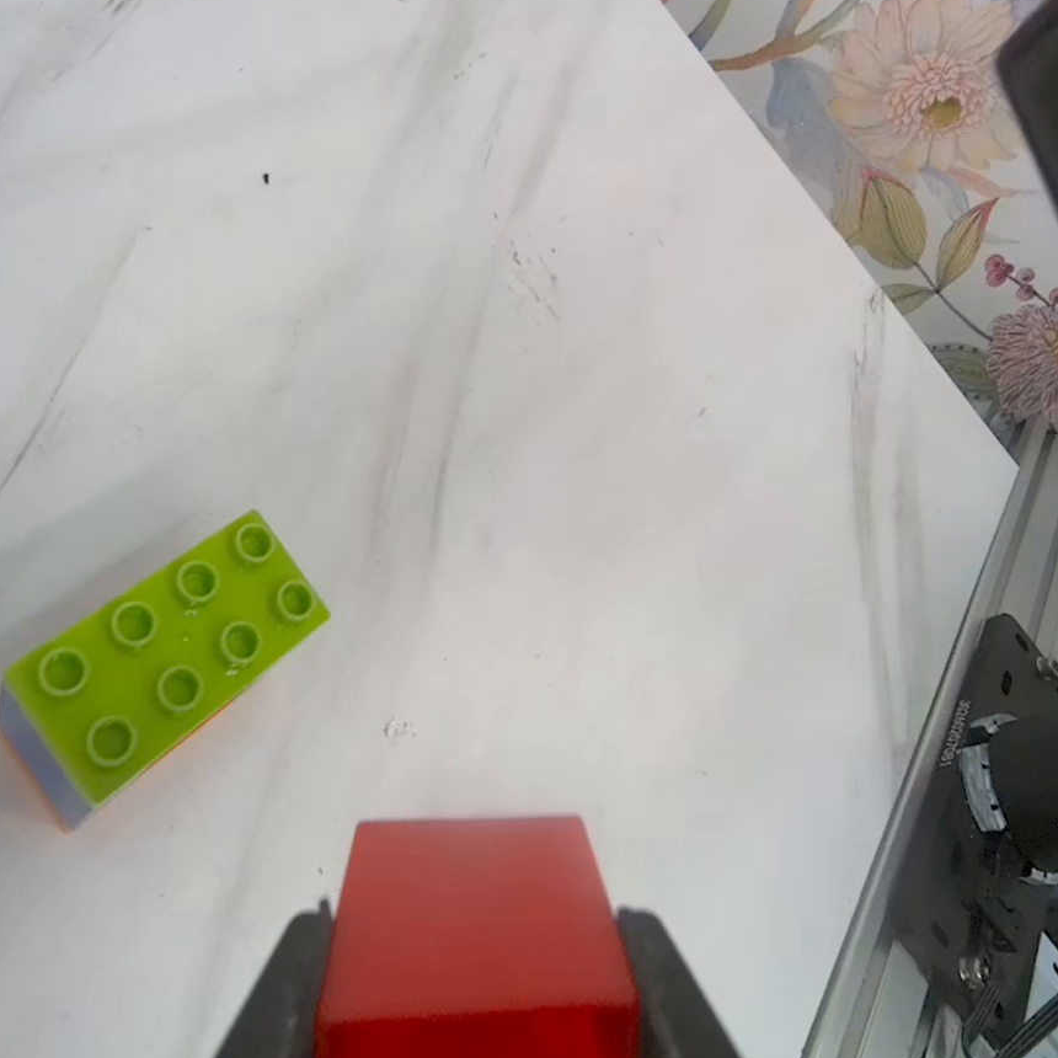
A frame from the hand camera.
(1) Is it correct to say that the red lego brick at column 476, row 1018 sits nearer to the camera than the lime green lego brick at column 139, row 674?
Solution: yes
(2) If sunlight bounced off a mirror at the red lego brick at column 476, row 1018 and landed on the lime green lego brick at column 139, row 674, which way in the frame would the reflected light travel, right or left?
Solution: left
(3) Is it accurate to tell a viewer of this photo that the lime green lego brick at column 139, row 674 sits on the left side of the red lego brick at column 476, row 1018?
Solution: yes
